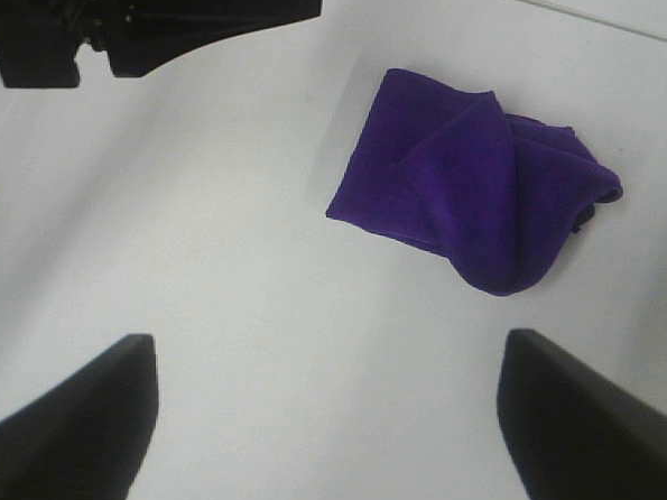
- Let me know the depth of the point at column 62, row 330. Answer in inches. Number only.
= 17.1
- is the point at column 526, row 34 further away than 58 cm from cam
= No
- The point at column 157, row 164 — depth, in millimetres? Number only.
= 442
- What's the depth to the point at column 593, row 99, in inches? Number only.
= 15.8
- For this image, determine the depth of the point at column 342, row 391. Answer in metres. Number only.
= 0.399
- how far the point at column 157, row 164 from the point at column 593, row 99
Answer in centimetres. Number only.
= 33.0
